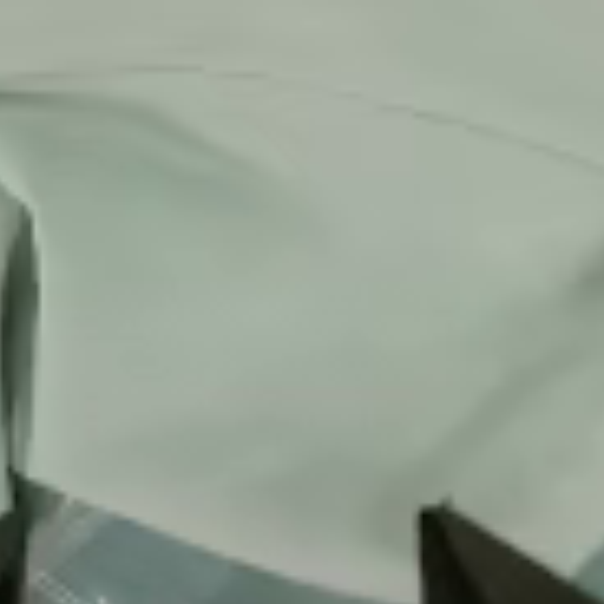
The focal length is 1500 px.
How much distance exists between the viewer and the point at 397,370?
254 mm

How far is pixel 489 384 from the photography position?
24.4 cm

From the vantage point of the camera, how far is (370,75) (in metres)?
0.226

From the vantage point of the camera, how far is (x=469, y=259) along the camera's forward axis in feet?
0.767

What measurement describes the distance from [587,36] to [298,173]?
5.6 cm

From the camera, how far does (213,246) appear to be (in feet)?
0.856

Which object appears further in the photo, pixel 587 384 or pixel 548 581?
pixel 587 384

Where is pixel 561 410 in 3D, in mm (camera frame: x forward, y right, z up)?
(238, 40, -17)

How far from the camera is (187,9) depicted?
237 mm

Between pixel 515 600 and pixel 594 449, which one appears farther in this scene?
pixel 594 449

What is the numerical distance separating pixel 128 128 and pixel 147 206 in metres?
0.015

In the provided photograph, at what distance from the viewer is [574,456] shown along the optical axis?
0.790ft

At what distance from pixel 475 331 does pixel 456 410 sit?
1.7 cm

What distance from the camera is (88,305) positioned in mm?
282

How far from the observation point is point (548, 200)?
221mm

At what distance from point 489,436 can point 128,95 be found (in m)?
0.083

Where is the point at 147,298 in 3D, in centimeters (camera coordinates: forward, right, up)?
(27.5, -2.8, 0.1)

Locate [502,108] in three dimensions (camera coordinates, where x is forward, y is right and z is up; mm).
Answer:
(217, 29, 28)

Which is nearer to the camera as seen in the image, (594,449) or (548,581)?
(548,581)

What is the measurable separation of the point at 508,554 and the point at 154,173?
0.106 m

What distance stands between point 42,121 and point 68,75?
0.013 meters
